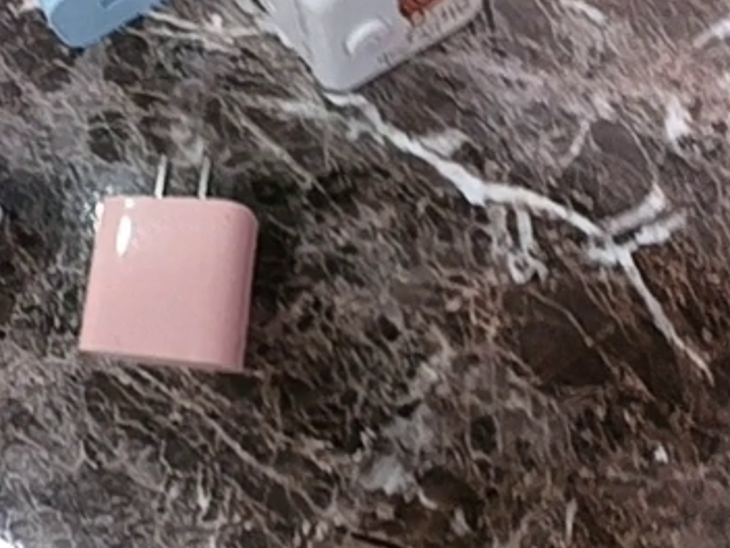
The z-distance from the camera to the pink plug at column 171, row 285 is seventeen centimetres.
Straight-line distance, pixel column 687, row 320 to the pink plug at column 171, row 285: fourteen centimetres.
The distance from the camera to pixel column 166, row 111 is twenty-one centimetres.
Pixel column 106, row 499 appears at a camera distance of nineteen centimetres.
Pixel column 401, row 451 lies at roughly nineteen centimetres from the camera.
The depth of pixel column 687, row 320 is nineteen centimetres.
